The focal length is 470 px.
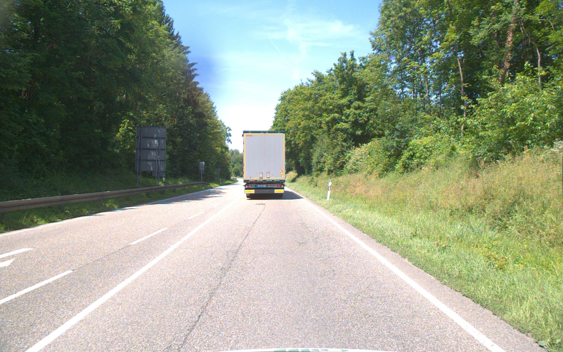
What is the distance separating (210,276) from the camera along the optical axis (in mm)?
7096

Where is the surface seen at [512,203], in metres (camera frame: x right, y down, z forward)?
(5.27, 0.67, 11.03)

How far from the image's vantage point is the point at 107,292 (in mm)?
6118

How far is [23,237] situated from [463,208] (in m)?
11.7

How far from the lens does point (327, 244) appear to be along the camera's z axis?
1065 cm

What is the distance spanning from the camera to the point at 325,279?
275 inches

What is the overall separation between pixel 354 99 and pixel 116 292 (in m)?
45.5

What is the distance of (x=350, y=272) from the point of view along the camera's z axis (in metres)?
7.63

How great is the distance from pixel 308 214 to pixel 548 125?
882 centimetres

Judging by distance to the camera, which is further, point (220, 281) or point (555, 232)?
point (555, 232)

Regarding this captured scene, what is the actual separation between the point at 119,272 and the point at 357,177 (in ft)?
101

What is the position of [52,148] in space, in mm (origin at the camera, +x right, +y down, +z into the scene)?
(-12264, -1232, 24822)

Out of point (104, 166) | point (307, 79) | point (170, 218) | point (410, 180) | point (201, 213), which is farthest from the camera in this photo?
point (307, 79)

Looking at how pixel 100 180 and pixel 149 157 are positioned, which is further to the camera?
pixel 149 157

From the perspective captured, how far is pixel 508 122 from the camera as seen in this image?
608 inches

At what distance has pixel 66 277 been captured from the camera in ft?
23.5

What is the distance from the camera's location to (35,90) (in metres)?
26.5

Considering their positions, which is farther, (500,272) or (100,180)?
(100,180)

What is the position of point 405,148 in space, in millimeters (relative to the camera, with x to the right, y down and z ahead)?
(6447, -1268, 25509)

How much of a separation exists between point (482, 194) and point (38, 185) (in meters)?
19.6

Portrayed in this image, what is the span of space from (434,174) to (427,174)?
1.16 feet

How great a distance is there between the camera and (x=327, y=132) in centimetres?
5182

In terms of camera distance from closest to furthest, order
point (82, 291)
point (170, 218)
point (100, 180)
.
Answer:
point (82, 291) < point (170, 218) < point (100, 180)
